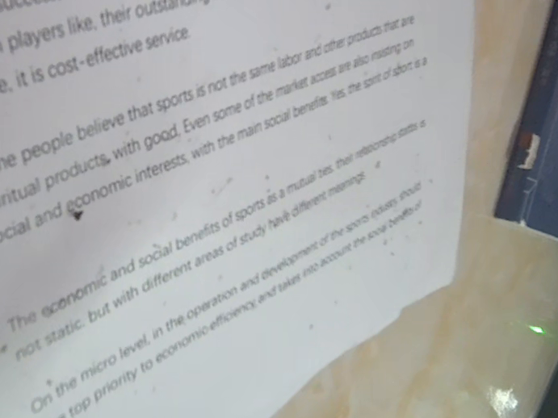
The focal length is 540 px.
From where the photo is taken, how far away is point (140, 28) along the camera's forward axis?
4.18 inches

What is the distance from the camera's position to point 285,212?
156 millimetres

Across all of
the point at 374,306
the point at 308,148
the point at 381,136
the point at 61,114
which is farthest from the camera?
the point at 374,306

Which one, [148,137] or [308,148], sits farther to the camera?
[308,148]

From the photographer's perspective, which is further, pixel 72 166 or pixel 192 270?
pixel 192 270

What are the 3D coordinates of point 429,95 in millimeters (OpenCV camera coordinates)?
(48, -37, 205)

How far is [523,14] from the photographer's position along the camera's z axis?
0.250m

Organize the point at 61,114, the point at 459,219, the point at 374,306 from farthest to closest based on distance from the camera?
the point at 459,219 > the point at 374,306 > the point at 61,114

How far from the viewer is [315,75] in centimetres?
15.4

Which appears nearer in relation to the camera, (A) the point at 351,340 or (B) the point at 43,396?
(B) the point at 43,396

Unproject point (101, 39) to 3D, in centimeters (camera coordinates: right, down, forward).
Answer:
(-3.5, -3.1, 10.0)

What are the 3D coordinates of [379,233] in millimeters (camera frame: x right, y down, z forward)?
(31, 7, 199)

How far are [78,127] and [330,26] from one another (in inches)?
3.20

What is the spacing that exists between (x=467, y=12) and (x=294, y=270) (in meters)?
0.112

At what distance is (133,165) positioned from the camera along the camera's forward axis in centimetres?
11.2

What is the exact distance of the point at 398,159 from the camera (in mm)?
198

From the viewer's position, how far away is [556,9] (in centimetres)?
27.0

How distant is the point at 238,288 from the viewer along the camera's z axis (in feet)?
0.484

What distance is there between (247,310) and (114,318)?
0.147ft

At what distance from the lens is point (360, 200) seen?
18.5cm

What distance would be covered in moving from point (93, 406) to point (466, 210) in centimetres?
17.9

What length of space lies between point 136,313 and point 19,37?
63 mm
